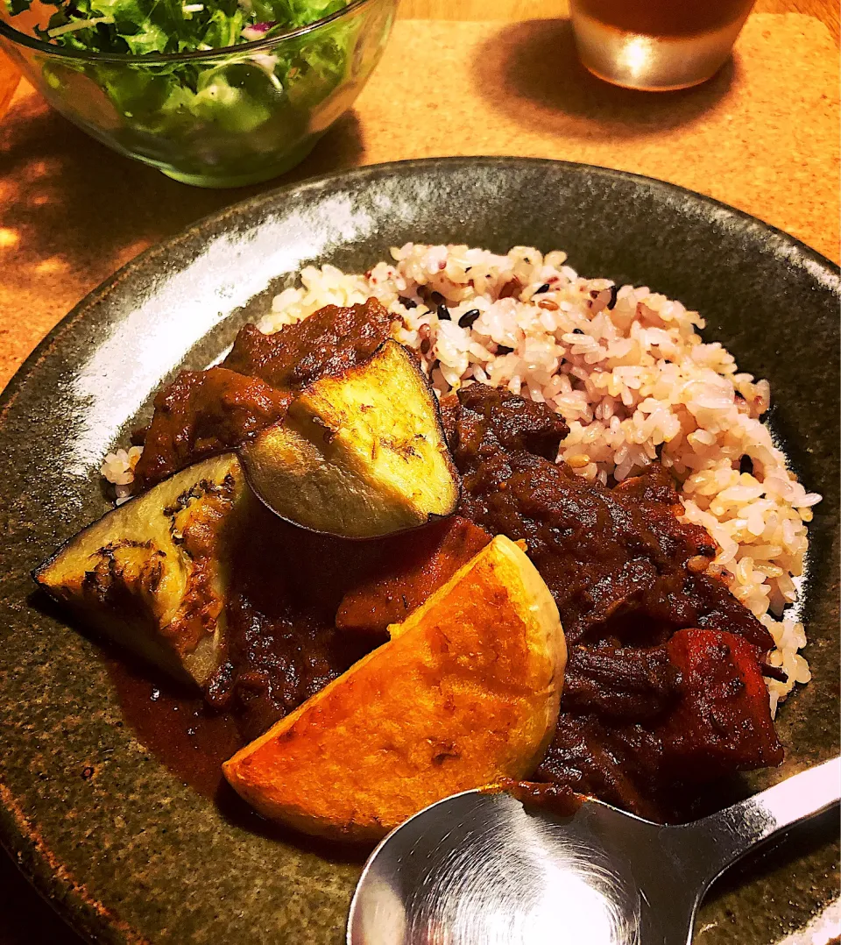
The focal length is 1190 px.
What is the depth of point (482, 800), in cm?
22.9
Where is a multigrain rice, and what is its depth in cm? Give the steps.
Location: (601, 396)
Edge pixels: (324, 266), (805, 521)
Span in the image = √((805 − 324)² + (521 − 266)²) = 544 px
Physical span ≈ 14.5 cm
Distance = focal length × physical span / span in the image = 1190 × 14.5 / 544 = 31.7 cm
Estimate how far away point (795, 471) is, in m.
0.295
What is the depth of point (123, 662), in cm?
26.4
